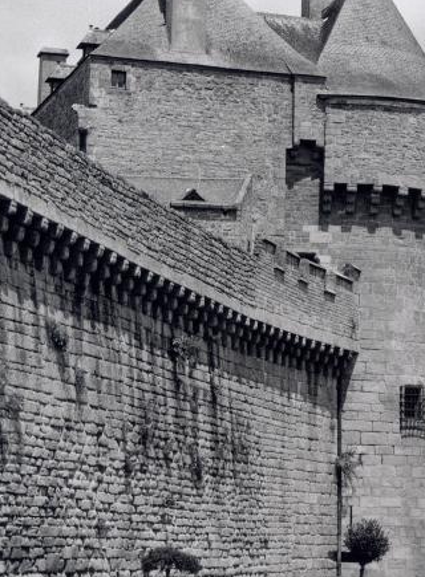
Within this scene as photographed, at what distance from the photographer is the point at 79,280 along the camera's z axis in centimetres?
2994

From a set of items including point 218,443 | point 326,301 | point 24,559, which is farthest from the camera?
point 326,301

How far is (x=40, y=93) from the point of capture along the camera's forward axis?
5914 cm

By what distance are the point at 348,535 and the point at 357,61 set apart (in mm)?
15401

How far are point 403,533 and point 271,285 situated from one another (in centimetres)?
894

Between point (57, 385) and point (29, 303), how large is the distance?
178 cm

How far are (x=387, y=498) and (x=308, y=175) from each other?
8.95 meters

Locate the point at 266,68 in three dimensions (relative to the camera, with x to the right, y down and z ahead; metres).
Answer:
(1.47, -6.04, 46.91)

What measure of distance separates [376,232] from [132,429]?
15861 millimetres

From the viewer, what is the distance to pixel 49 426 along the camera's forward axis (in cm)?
2842

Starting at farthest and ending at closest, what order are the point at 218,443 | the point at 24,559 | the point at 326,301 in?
the point at 326,301 → the point at 218,443 → the point at 24,559

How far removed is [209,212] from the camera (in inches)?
1653

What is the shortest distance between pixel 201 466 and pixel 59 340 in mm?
8195

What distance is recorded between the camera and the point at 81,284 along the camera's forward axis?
30065mm

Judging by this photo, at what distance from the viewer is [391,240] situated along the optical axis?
1832 inches

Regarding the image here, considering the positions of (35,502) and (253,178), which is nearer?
(35,502)

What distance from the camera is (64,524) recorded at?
28770 millimetres

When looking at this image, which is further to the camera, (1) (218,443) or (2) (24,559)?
(1) (218,443)

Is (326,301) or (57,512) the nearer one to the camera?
(57,512)

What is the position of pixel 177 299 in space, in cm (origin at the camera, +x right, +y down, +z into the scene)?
(-71, 21, 3470)

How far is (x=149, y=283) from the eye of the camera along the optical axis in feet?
108

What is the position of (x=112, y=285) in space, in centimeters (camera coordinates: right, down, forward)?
(-184, -5, 3154)

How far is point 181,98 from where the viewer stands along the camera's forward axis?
46128 millimetres
